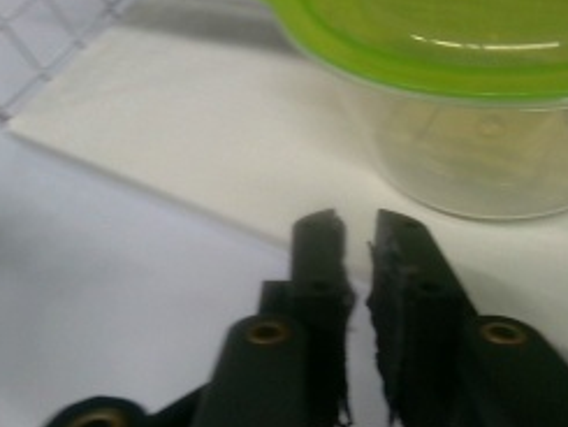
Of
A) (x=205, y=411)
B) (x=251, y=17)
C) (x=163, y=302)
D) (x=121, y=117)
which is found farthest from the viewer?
(x=251, y=17)

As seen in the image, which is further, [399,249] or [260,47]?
[260,47]

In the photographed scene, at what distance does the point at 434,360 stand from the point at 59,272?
0.516 feet

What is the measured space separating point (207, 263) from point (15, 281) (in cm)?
7.8

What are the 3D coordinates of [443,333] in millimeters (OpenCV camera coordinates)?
(24, 18, 74)

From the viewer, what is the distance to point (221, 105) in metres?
0.201

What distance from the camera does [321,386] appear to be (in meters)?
0.077

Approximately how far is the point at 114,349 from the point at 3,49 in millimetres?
227

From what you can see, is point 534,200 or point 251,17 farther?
point 251,17

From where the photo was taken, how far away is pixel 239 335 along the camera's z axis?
0.070m

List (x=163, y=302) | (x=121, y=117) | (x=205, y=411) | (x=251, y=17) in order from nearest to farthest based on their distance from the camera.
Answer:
(x=205, y=411) < (x=163, y=302) < (x=121, y=117) < (x=251, y=17)

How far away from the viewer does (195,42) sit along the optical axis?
0.231 m

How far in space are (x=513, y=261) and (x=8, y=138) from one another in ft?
0.774

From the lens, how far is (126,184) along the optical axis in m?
0.199

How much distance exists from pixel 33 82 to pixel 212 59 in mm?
91

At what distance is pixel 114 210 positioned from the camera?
0.203m

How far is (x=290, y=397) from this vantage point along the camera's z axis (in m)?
0.057

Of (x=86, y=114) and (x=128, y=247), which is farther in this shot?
(x=86, y=114)

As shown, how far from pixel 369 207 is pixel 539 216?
0.156ft

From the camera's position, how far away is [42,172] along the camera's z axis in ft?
0.751

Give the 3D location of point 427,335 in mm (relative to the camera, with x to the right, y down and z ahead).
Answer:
(22, 18, 74)

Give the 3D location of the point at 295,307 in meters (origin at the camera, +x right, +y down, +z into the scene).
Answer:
(0.002, 0.014, 0.076)

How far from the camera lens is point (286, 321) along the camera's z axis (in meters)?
0.072
